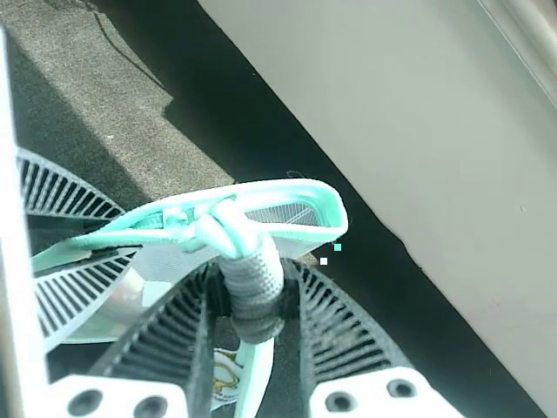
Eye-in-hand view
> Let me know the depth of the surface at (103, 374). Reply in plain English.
I'd say 8 cm.
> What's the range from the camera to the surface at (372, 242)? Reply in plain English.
Around 50 cm.
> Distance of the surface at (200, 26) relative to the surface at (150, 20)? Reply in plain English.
Around 6 cm.
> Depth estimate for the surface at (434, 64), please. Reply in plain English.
The depth is 34 cm.
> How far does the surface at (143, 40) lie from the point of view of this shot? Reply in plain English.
The surface at (143, 40) sits about 44 cm away.
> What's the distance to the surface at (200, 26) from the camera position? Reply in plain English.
Looks like 48 cm.
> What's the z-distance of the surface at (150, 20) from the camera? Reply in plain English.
The camera is 45 cm from the surface at (150, 20).
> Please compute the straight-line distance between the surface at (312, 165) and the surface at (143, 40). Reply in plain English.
24 cm
